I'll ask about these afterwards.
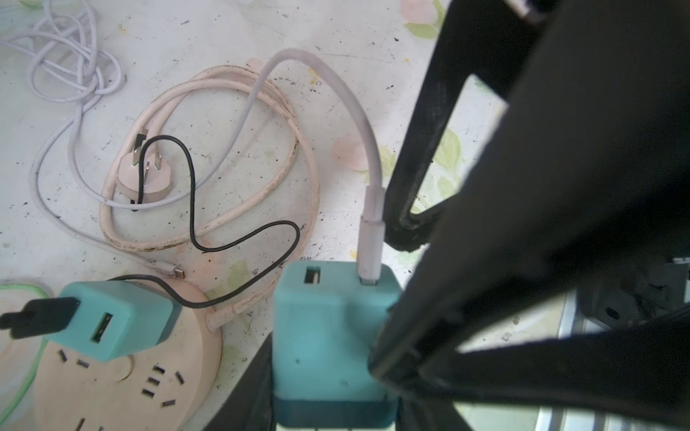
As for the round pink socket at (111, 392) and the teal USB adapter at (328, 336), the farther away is the round pink socket.
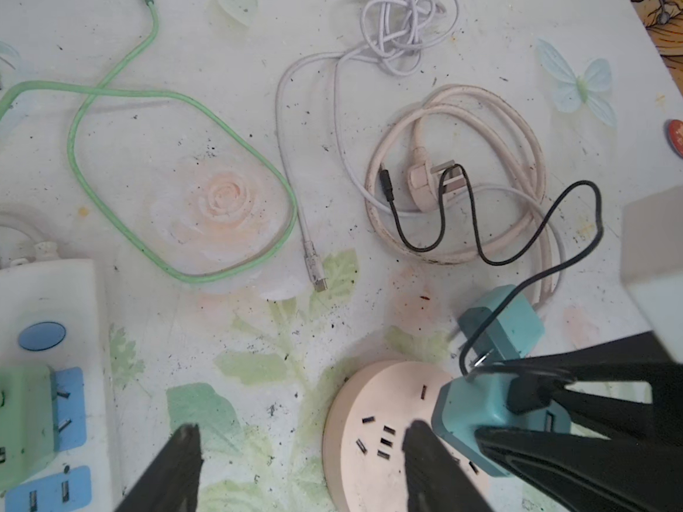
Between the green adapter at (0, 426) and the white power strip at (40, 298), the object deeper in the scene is the white power strip.
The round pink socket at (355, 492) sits 23 cm from the camera.
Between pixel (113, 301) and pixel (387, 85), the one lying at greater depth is pixel (387, 85).
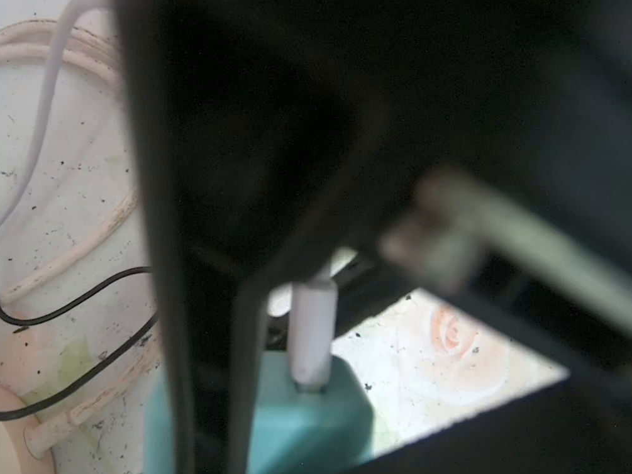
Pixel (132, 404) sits 19 cm from the camera.
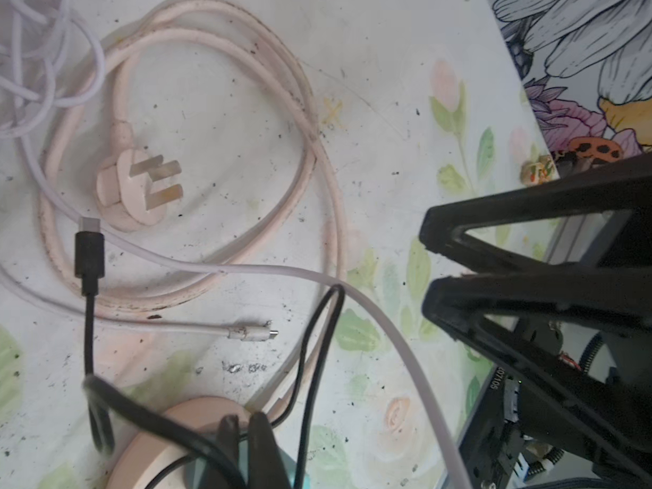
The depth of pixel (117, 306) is 16 cm.
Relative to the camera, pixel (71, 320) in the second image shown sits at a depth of 19 cm.
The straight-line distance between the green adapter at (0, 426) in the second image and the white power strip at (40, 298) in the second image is 7 cm.
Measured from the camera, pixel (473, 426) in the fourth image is 37 cm away.
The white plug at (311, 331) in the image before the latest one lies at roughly 7 cm from the camera.
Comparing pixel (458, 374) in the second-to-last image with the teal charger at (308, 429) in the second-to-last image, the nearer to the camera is the teal charger at (308, 429) in the second-to-last image.
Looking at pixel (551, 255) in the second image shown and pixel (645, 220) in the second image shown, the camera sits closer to pixel (645, 220) in the second image shown.
